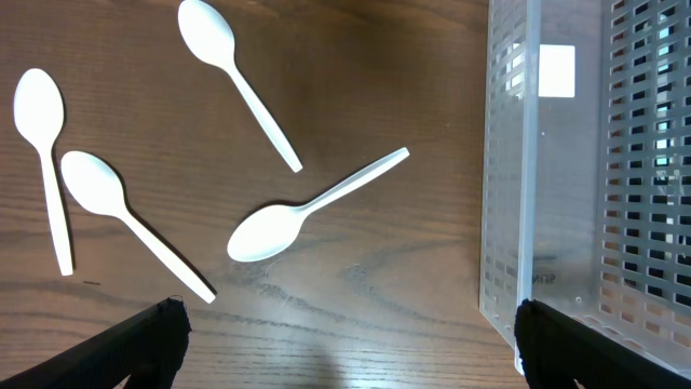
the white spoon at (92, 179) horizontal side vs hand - left
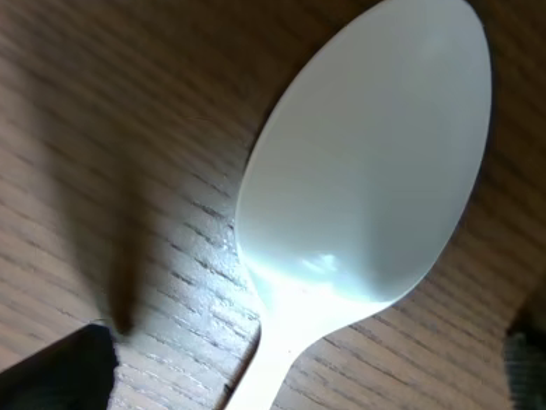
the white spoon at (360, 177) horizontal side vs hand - right
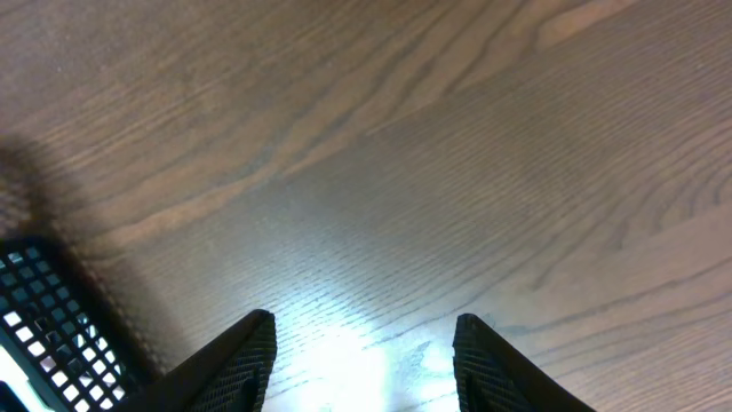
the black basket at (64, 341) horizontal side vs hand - left
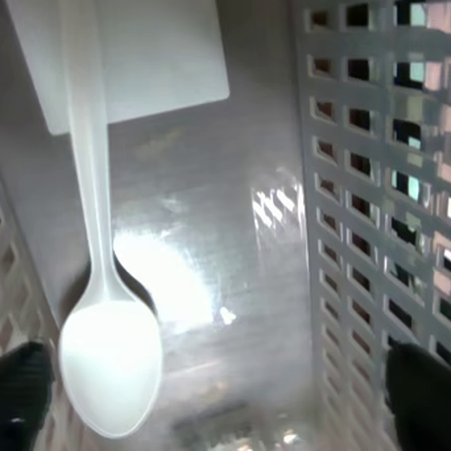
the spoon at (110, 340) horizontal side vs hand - left
